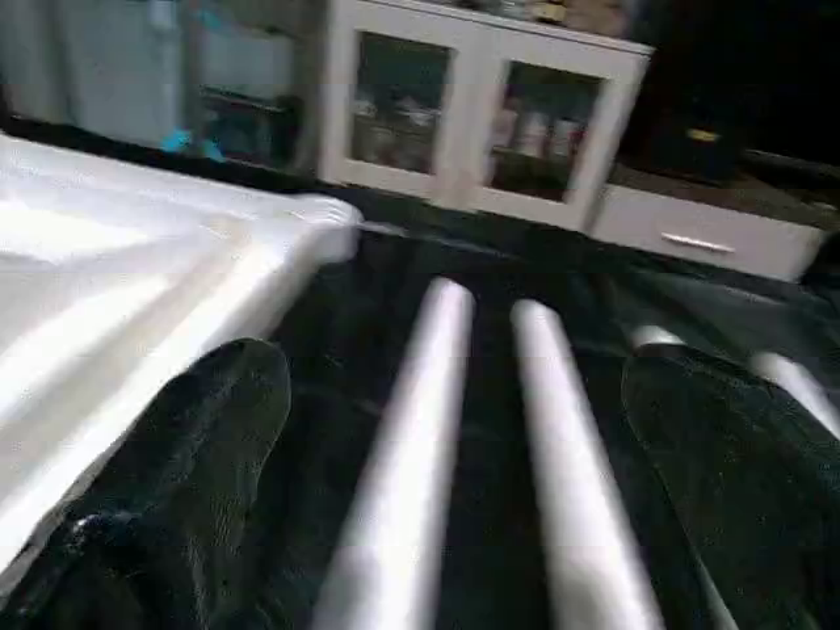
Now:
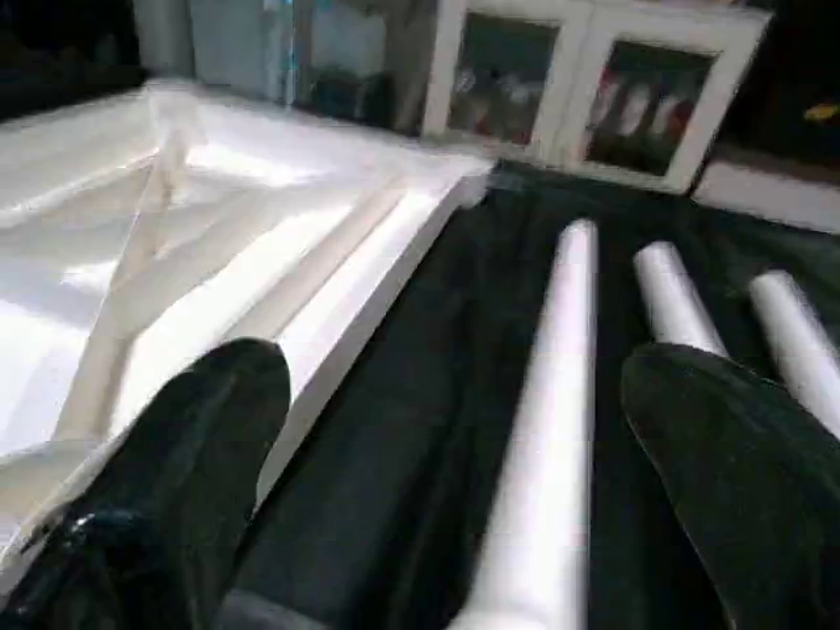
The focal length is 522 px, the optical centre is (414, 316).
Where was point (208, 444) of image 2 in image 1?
on the gripper
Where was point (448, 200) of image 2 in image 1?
[296, 263]
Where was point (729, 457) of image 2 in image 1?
on the gripper
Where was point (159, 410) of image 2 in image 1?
on the gripper
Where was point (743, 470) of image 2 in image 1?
on the gripper
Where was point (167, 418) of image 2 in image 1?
on the gripper
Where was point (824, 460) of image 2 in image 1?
on the gripper
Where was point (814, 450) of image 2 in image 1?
on the gripper
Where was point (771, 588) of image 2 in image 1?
on the gripper
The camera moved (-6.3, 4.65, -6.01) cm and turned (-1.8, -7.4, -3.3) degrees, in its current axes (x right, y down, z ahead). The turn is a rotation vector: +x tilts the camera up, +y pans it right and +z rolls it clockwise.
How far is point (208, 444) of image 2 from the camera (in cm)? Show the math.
In image 1: it moves with the camera, so can't triangulate
Estimated depth ≈ 6.8 cm
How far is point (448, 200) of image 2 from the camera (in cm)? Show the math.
In image 1: (296, 263)
Lens distortion: small
Corrected for the turn = (296, 263) rotated by (1.8, 7.4, 3.3) degrees = (369, 243)
Shift in x = 369 - 448 = -79 px
Pixels from centre = 369 - 414 = -45 px
Depth = (focal length × move right - pixels from centre × move ahead) / shift = (522 × (-6.3) - (-45) × (-6.01)) / (-79) = (-3288.6 - 270.45) / (-79) = -3559.05 / (-79) = 45.1 cm
